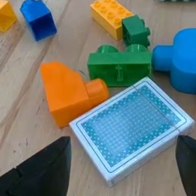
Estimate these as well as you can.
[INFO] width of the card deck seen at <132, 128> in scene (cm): 9
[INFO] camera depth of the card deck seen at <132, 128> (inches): 9
